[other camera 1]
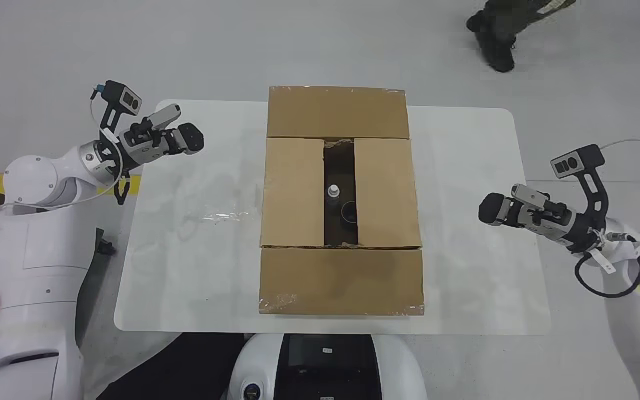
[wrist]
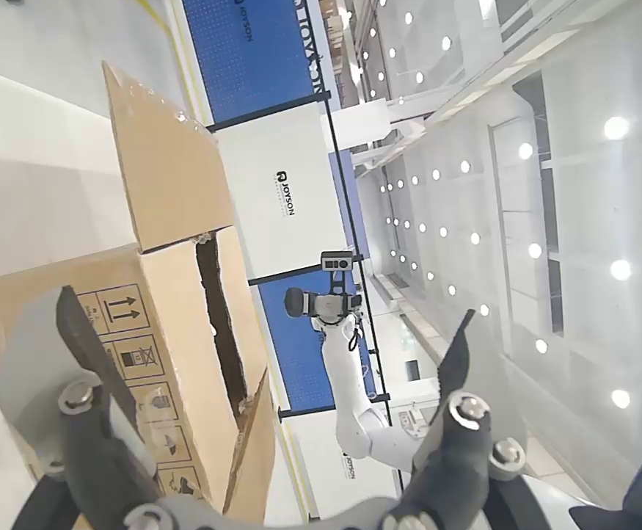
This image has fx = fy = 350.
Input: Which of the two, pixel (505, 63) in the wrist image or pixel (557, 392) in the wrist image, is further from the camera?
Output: pixel (557, 392) in the wrist image
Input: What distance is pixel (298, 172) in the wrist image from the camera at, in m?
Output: 3.08
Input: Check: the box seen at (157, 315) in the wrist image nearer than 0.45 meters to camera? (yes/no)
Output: Yes
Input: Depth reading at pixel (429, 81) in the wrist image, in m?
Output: 6.34
